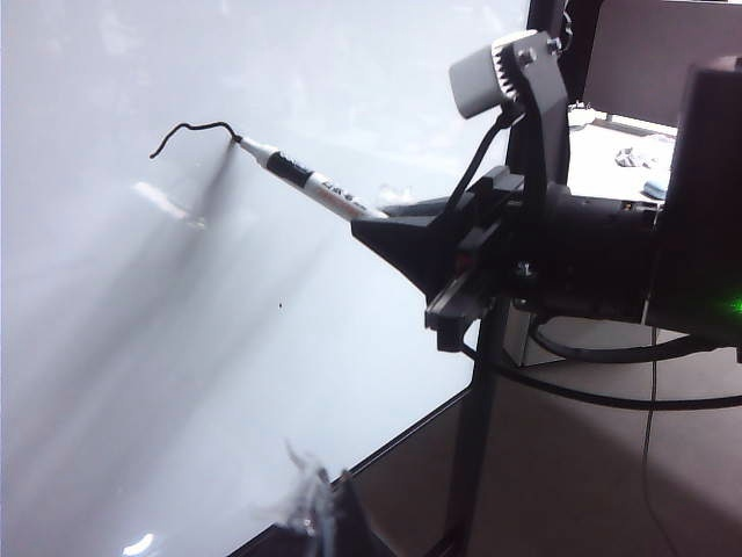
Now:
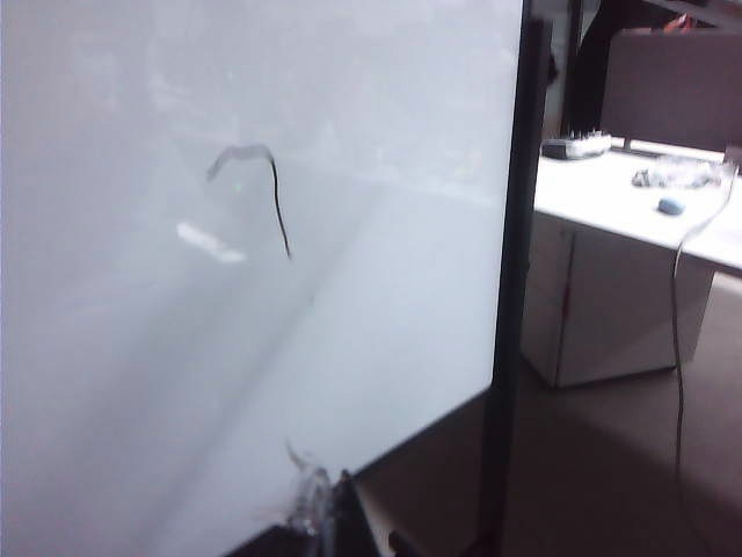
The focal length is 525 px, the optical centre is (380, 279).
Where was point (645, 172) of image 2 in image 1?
[628, 151]
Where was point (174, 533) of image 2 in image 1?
out of view
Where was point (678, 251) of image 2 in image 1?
hidden
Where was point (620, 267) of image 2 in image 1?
hidden
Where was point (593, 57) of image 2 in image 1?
[580, 23]
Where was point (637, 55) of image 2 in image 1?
[627, 24]
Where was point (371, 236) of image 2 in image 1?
hidden
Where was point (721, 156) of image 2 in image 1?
hidden
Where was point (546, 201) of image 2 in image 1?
hidden
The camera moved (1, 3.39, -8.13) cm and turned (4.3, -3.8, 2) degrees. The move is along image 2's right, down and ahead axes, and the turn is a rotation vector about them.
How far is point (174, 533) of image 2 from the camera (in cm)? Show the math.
In image 1: out of view, so can't triangulate
Depth by eye: about 46.6 cm
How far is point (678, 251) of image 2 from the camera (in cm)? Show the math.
In image 1: hidden, so can't triangulate
Depth by eye: about 99.3 cm
